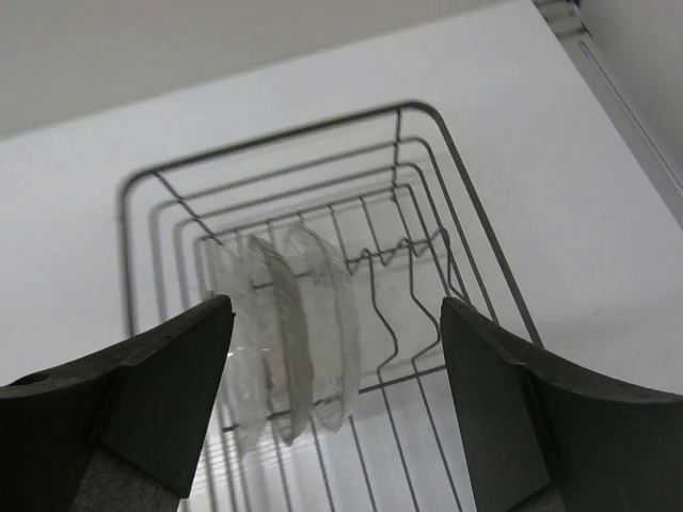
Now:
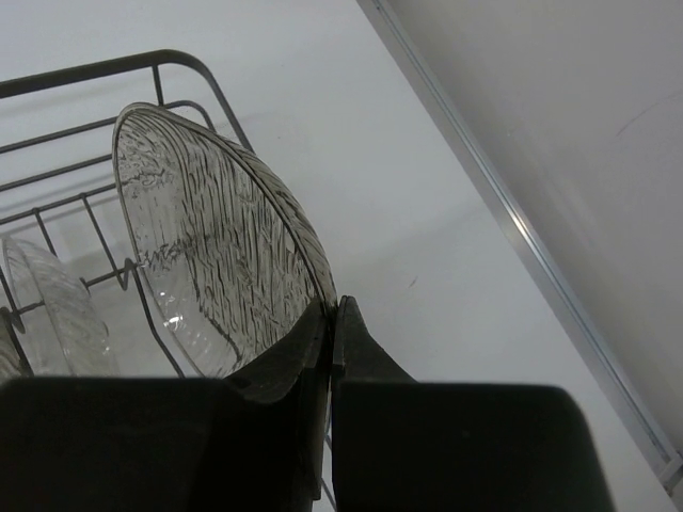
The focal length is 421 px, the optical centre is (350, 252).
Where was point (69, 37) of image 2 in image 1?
[340, 93]
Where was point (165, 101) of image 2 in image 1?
[401, 138]
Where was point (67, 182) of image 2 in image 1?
[328, 196]
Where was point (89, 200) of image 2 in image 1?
[340, 209]
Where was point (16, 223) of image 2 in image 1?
[294, 221]
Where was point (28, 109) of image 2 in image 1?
[309, 143]
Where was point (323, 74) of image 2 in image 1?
[536, 115]
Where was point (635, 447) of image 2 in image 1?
out of view
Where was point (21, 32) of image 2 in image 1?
[312, 91]
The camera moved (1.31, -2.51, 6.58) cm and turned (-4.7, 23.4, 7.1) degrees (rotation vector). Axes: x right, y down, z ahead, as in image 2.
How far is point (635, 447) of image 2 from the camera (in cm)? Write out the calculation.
Same point in image 1: out of view, so can't triangulate
Estimated depth ≈ 37.4 cm
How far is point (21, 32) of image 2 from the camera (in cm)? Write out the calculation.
Same point in image 1: (312, 91)
Lens distortion: small
Without the rotation = (312, 91) rotated by (4.7, -23.4, -7.1) degrees = (88, 41)
Disparity in x = 88 − 21 = 67 px
Pixels from centre = 88 − 350 = -262 px
Depth = (focal length × move right − pixels from centre × move ahead) ÷ disparity = (421 × 1.31 − (-262) × 6.58) ÷ 67 = (551.51 − (-1723.96)) ÷ 67 = 2275.47 ÷ 67 = 34.0 cm
